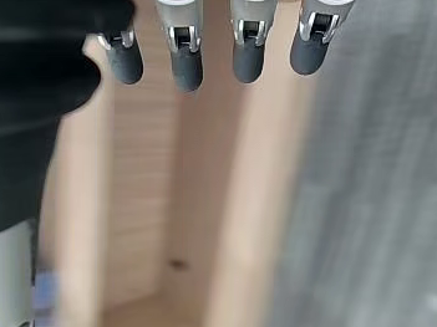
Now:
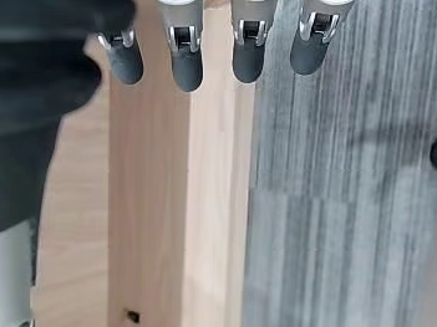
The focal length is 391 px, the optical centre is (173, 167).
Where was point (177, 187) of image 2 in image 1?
[226, 166]
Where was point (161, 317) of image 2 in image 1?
[201, 270]
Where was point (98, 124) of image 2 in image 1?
[165, 100]
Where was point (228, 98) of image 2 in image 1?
[281, 96]
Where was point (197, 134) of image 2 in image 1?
[249, 123]
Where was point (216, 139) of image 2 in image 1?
[264, 131]
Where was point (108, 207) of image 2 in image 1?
[167, 171]
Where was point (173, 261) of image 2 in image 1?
[215, 228]
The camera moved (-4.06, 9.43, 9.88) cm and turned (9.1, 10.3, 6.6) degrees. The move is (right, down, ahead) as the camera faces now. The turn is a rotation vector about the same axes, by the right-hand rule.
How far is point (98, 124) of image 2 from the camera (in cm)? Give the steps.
In image 1: (165, 100)
Lens distortion: small
Without the rotation = (165, 100) rotated by (-9.1, -10.3, -6.6) degrees = (90, 167)
Parallax in y = 167 − 124 = 43 px
Pixels from centre = 167 − 167 = 0 px
Depth = (focal length × move down − pixels from centre × move ahead) ÷ parallax = (391 × 9.43 − 0 × 9.88) ÷ 43 = (3687.13 − 0) ÷ 43 = 3687.13 ÷ 43 = 85.7 cm
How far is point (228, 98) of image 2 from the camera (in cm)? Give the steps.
In image 1: (281, 96)
Lens distortion: small
Without the rotation = (281, 96) rotated by (-9.1, -10.3, -6.6) degrees = (202, 153)
Parallax in y = 153 − 98 = 55 px
Pixels from centre = 153 − 167 = -14 px
Depth = (focal length × move down − pixels from centre × move ahead) ÷ parallax = (391 × 9.43 − (-14) × 9.88) ÷ 55 = (3687.13 − (-138.32)) ÷ 55 = 3825.45 ÷ 55 = 69.6 cm
